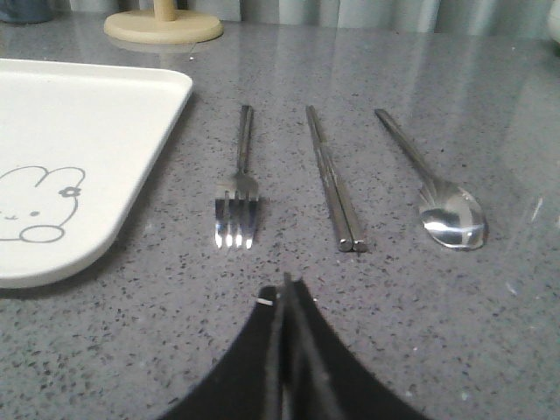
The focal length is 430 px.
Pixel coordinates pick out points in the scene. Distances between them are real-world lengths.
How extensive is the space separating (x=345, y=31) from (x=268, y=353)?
2.006 feet

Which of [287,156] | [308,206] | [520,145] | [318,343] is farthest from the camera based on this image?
[520,145]

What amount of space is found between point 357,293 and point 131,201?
0.399ft

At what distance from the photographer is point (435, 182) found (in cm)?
27.4

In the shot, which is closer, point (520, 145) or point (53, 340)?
point (53, 340)

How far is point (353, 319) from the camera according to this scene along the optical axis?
180mm

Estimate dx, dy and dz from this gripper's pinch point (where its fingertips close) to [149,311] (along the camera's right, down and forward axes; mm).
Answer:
(-56, 14, 61)

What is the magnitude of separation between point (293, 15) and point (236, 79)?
268 millimetres

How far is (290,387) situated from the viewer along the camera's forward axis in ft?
0.307

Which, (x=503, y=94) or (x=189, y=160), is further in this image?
(x=503, y=94)

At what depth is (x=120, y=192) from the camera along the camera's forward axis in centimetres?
24.6

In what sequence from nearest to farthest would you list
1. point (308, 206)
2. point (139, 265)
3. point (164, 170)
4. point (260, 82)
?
point (139, 265), point (308, 206), point (164, 170), point (260, 82)

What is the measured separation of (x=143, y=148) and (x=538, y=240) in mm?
244

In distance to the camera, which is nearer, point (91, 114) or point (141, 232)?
point (141, 232)

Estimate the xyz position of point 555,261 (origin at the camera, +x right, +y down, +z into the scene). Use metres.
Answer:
(0.140, 0.031, 0.219)

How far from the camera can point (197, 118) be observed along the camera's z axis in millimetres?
341

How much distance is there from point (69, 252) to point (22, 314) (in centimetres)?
3.7

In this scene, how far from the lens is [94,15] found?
607mm

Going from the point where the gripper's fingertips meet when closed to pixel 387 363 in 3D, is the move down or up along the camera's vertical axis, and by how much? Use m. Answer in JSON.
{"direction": "down", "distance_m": 0.030}

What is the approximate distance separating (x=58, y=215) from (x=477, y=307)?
20.8 centimetres

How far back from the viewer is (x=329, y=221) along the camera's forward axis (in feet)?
0.777

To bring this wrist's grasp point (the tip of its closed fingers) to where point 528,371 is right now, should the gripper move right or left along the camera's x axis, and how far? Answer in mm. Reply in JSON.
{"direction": "right", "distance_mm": 92}

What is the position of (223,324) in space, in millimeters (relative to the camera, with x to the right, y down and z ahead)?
(-22, 50, 174)

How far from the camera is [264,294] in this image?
0.106m

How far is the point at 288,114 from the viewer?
1.175 feet

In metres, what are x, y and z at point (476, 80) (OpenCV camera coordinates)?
(0.211, -0.126, 0.461)

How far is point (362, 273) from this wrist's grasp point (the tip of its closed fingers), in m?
0.095
